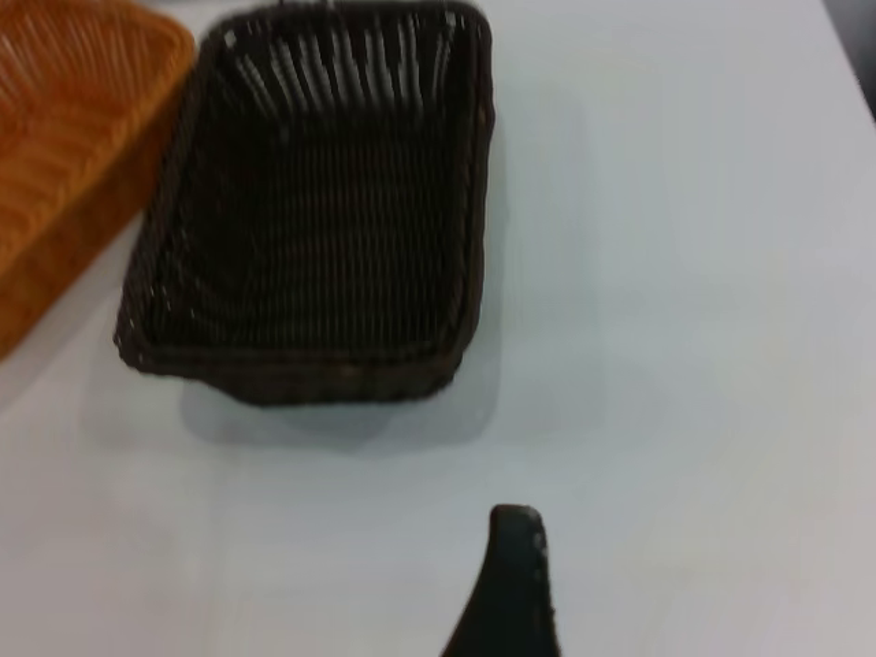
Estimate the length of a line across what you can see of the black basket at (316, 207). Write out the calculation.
Real size ≈ 20.7 cm
Edges: (156, 188), (485, 211)
Size in the image = √((485 - 156)² + (211 - 188)²) = 330 px
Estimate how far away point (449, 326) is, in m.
0.441
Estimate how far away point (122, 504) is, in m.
0.514
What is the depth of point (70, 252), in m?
0.581
